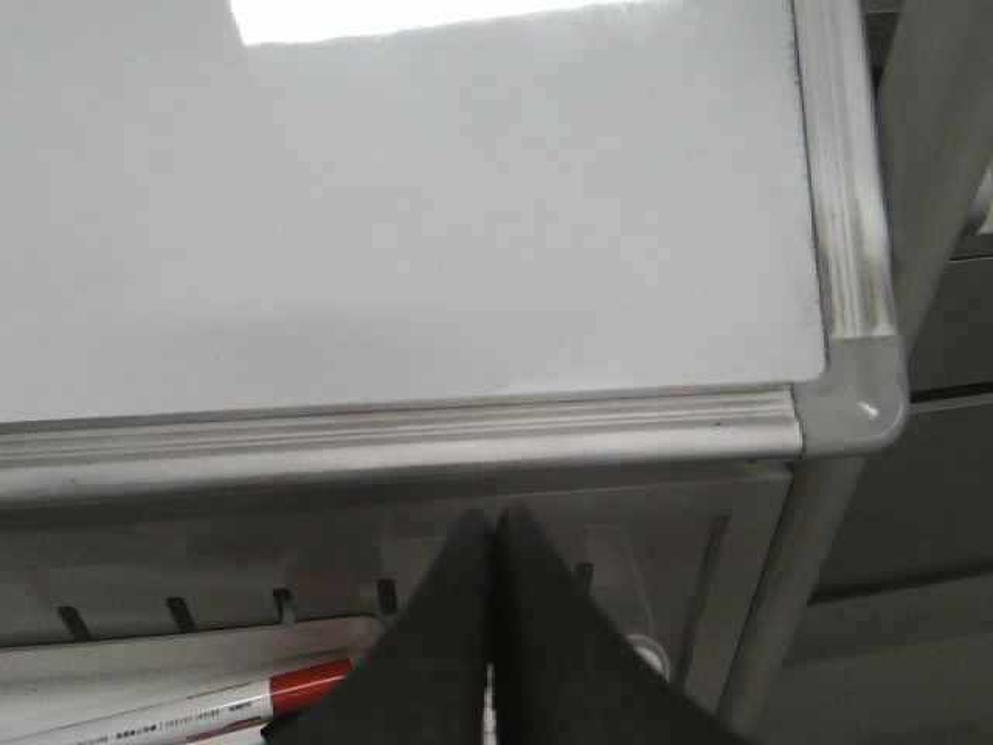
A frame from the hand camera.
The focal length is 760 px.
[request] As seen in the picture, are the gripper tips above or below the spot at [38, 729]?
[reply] above
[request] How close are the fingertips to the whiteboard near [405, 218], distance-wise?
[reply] 10.8 centimetres
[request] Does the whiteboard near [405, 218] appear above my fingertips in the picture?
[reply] yes
